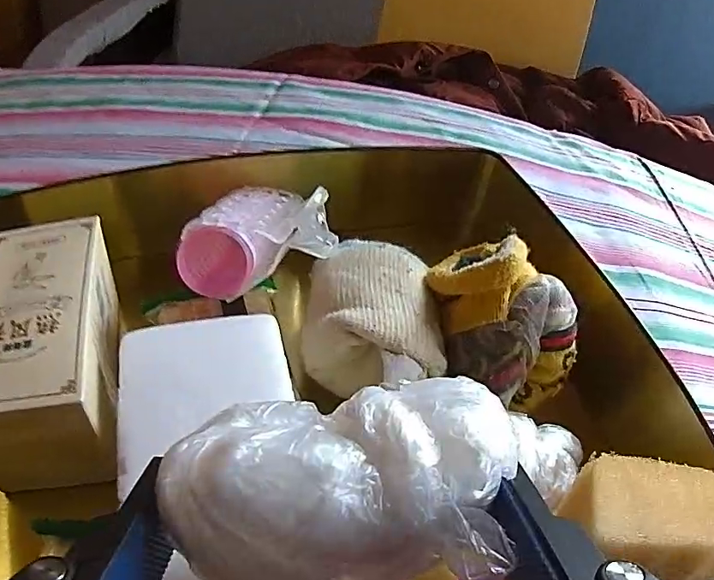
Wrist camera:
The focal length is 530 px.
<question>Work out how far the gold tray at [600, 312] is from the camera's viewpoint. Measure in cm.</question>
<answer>Approximately 21.3 centimetres.</answer>
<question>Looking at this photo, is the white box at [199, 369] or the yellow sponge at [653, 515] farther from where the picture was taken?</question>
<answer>That's the white box.</answer>
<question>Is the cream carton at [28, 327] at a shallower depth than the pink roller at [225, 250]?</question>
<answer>Yes.</answer>
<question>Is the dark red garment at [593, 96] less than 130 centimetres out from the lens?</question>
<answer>Yes.</answer>
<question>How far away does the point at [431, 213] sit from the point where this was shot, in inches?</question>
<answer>Looks like 11.5 inches.</answer>
